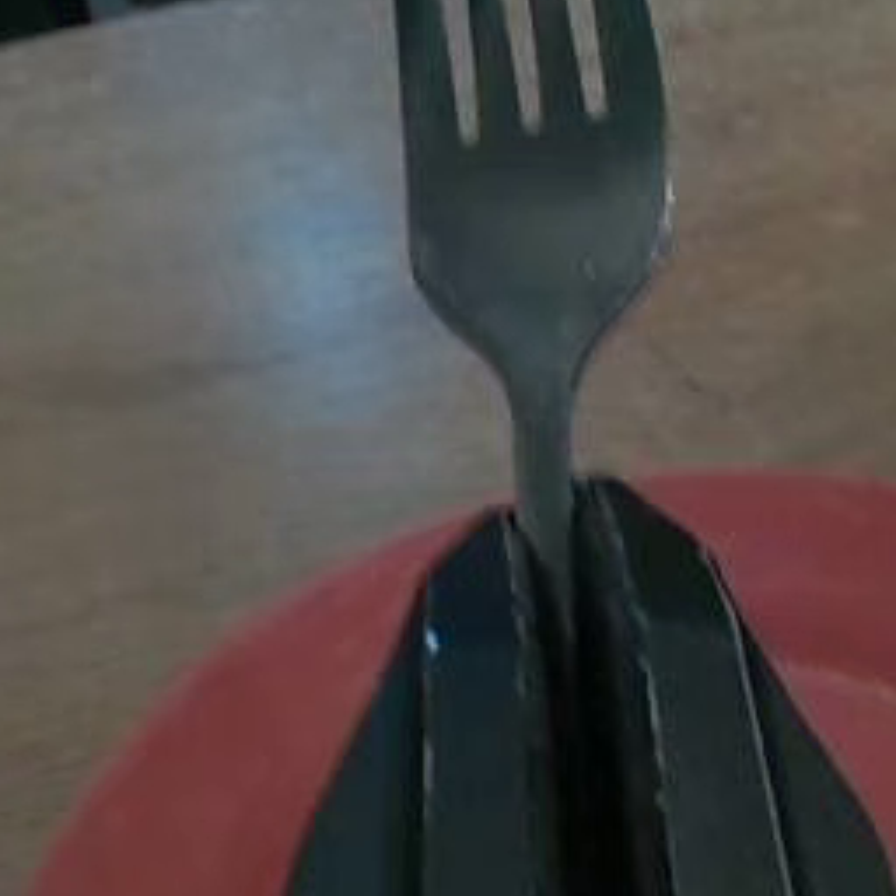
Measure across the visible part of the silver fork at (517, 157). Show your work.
True span ≈ 2.3 cm
Opposite edges: (408, 165), (663, 148)
Span in pixels = √((663 - 408)² + (165 - 148)²) = 256 px
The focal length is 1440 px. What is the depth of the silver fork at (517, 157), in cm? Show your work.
Distance = focal length × true span / span in pixels = 1440 × 2.3 / 256 = 12.9 cm
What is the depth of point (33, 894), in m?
0.209
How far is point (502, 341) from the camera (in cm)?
11.7
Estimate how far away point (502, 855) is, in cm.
6.9
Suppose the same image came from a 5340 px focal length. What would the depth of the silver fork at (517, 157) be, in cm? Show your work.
Distance = focal length × true span / span in pixels = 5340 × 2.3 / 256 = 48.0 cm
